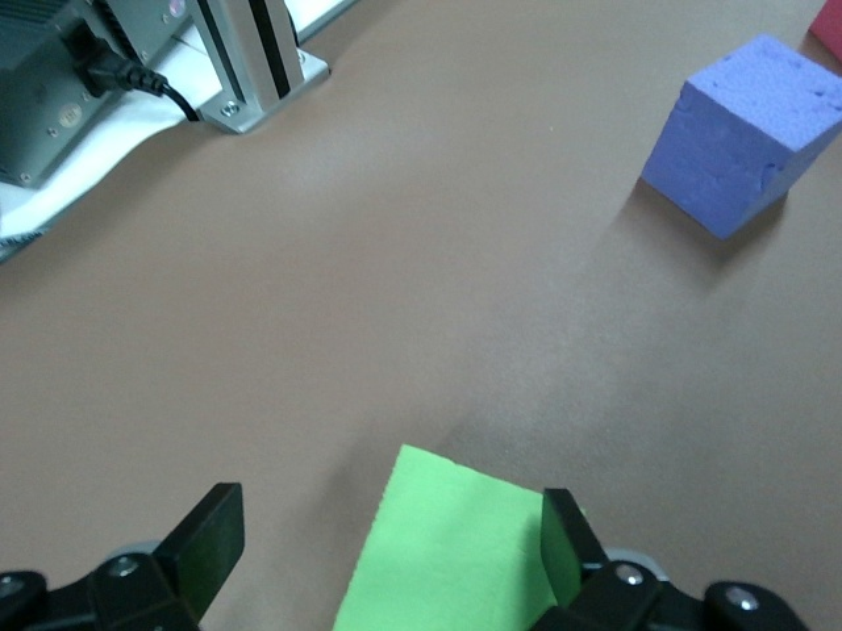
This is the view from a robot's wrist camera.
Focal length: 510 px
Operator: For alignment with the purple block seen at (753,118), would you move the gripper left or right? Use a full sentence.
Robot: With respect to the fingers, the purple block seen at (753,118) is located on the right.
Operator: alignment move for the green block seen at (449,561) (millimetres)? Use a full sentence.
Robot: The horizontal and vertical correction to target the green block seen at (449,561) is 17 mm to the right and 6 mm down.
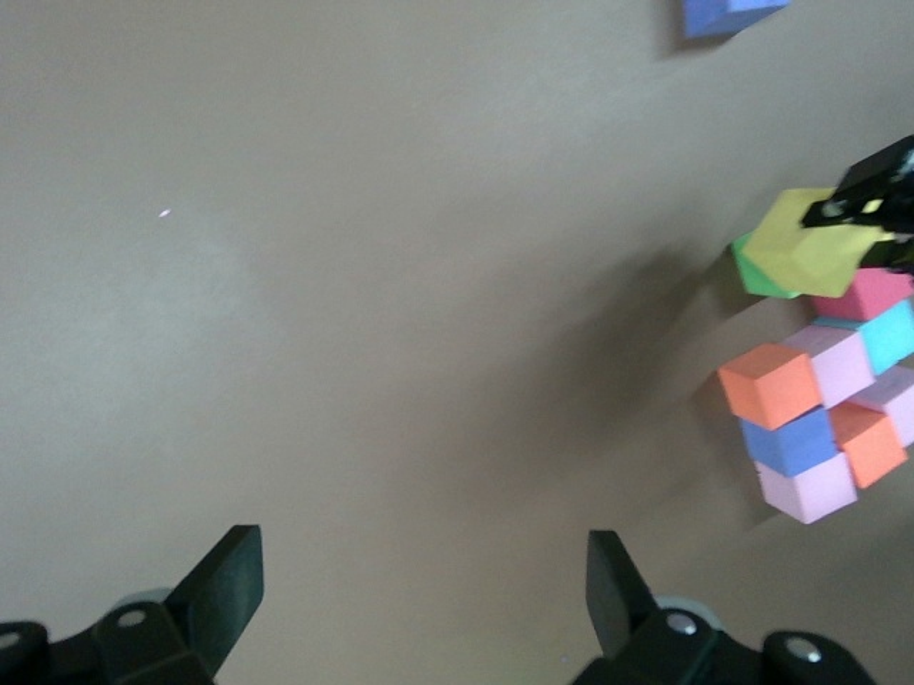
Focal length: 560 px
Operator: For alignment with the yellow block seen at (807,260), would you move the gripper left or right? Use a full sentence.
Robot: With respect to the fingers, the yellow block seen at (807,260) is located on the right.
